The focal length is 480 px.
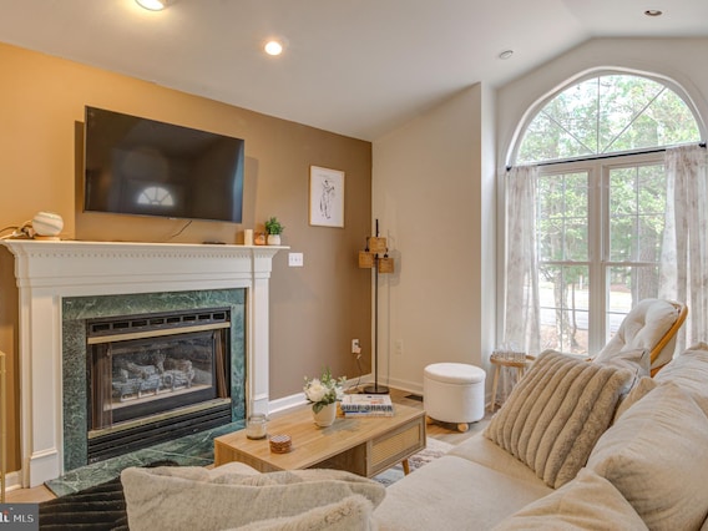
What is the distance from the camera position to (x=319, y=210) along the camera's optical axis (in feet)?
14.1

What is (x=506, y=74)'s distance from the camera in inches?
157

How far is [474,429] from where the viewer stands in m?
3.57

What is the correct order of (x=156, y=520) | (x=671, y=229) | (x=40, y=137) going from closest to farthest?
1. (x=156, y=520)
2. (x=40, y=137)
3. (x=671, y=229)

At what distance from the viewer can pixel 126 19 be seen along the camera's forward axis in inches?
103

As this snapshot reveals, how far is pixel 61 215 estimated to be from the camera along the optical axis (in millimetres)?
2833

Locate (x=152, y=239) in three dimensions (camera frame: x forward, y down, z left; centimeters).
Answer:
(323, -17, 135)

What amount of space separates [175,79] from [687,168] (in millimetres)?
3548

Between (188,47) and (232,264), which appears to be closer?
(188,47)

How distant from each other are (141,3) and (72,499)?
260cm

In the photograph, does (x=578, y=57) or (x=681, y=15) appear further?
(x=578, y=57)

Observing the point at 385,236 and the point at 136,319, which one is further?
the point at 385,236

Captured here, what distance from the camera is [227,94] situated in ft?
11.5

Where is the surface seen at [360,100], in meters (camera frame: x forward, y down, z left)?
(3.96, -1.36, -0.06)

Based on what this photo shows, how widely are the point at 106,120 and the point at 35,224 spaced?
2.40ft

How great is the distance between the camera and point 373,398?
110 inches

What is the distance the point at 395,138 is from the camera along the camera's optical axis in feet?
15.2

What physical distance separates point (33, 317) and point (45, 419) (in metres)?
0.58

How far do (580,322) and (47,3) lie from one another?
13.4ft

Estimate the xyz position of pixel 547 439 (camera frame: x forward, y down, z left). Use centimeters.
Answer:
(180, 65, -72)

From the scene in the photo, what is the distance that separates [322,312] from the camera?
4350 mm

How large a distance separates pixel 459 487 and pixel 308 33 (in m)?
2.66

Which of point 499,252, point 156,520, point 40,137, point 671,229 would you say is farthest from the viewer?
point 499,252
